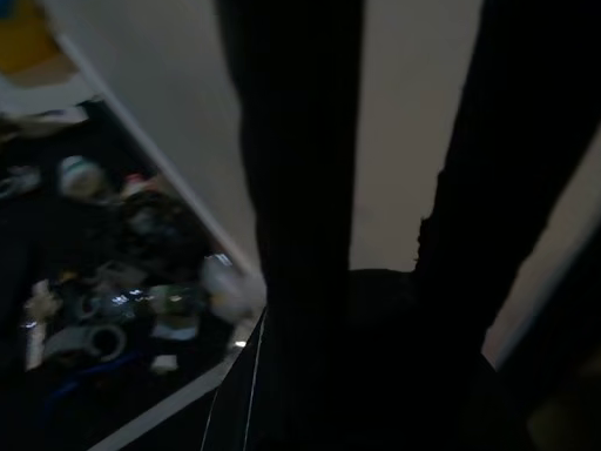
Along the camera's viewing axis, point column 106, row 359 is 0.455 m out.
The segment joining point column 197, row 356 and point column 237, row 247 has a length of 0.110 m.
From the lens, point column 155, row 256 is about 0.509 m away.
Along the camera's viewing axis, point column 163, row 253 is 0.511 m out.
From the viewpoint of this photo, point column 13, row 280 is 0.508 m away.
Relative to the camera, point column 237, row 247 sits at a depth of 0.481 m.
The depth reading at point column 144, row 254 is 0.510 m.
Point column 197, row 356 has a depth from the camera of 0.458 m.
